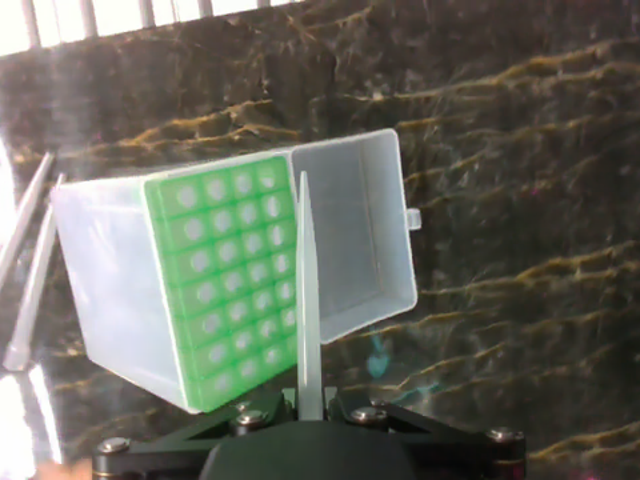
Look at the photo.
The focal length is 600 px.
Weighing the spot at pixel <36, 458> against the spot at pixel <242, 291> for camera distance, the nearer is the spot at pixel <242, 291>.
The depth of the spot at pixel <614, 422> is 47 centimetres.
By my estimate, the spot at pixel <167, 216> is 29 centimetres from the camera.
Comparing the spot at pixel <111, 416> with the spot at pixel <182, 208>, the nearer to the camera is the spot at pixel <182, 208>.
In this image, the depth of the spot at pixel <38, 274> is roughly 44 centimetres.
The spot at pixel <111, 416> and the spot at pixel <36, 458> sit about 7 centimetres from each other.
